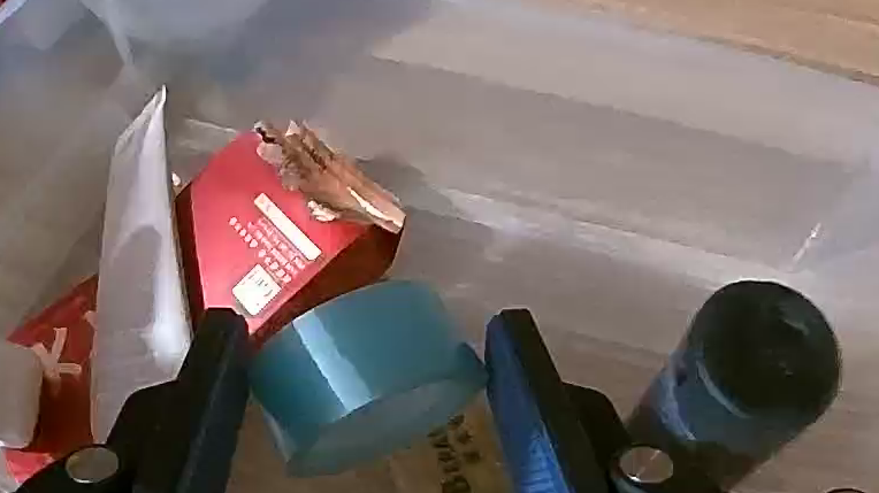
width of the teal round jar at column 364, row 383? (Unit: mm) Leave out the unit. 34
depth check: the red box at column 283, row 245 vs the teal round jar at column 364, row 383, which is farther red box
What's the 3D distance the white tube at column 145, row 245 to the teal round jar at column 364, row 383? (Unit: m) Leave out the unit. 0.111
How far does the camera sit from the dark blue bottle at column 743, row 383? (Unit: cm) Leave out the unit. 8.5
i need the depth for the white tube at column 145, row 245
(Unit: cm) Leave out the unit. 19.4
